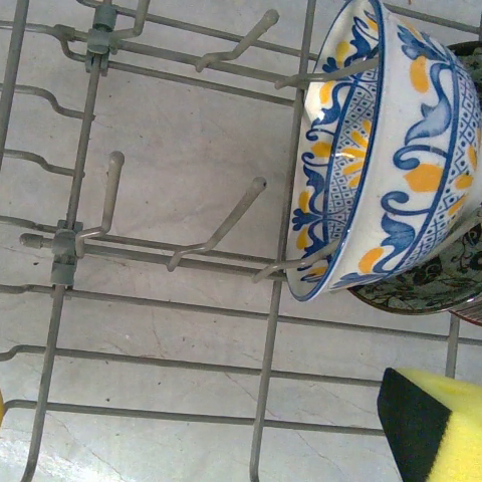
<question>Sideways distance, fingertips to the dark floral bowl seen at (473, 265), in metres? Reply in plain English.</question>
<answer>For the dark floral bowl seen at (473, 265): 0.14m to the right.</answer>
<question>Would the gripper still be short of the dark floral bowl seen at (473, 265) after advancing 0.041m in the direction it points?</question>
<answer>Yes</answer>
